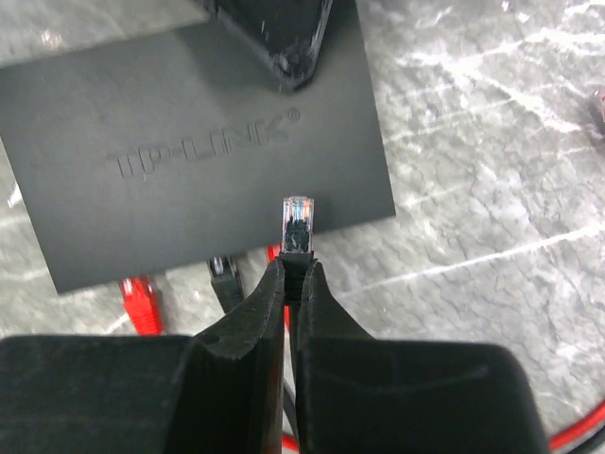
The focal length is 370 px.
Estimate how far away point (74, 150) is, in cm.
15.8
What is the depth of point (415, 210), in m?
0.196
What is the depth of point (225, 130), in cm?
15.9
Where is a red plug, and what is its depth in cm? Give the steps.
Position in the image: (142, 306)
Edge pixels: (126, 310), (156, 303)
Apparent size = sqrt((156 - 126)^2 + (310 - 303)^2) = 31 px
Actual size: about 1.4 cm
Distance from the camera = focal length * actual size / apparent size = 370 * 1.4 / 31 = 16.7 cm
